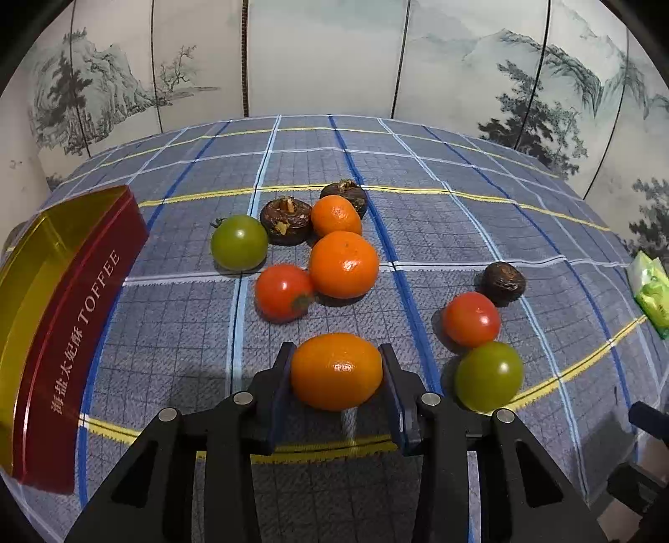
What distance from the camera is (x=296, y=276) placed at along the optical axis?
0.131 m

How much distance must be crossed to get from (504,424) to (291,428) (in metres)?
0.090

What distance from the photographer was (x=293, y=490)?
0.280 feet

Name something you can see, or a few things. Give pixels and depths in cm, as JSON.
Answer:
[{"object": "red tomato", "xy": [283, 293], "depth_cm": 12.5}, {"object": "brown fruit", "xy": [503, 283], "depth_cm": 15.1}, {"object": "green tomato", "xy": [488, 376], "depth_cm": 9.6}, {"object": "oval orange fruit", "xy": [337, 372], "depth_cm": 9.4}]

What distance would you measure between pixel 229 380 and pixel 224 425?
0.057 meters

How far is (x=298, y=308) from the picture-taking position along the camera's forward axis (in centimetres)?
13.0

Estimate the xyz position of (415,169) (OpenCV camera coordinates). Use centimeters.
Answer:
(10.2, -14.4, 29.6)

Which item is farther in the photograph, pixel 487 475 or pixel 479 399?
pixel 479 399

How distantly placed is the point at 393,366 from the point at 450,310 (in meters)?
0.056

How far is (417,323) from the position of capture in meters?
0.148

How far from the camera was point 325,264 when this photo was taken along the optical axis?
13.4 centimetres

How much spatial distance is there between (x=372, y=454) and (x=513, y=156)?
2.268 ft

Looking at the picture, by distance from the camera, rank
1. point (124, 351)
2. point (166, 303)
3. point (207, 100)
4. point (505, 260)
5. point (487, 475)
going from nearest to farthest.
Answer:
point (487, 475), point (124, 351), point (166, 303), point (505, 260), point (207, 100)

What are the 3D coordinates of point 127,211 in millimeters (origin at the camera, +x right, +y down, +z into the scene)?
(-167, -57, 151)

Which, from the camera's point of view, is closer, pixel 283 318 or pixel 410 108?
pixel 283 318

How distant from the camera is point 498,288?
15.2cm

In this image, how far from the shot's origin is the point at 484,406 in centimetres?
9.8

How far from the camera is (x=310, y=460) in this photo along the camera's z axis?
0.314 ft
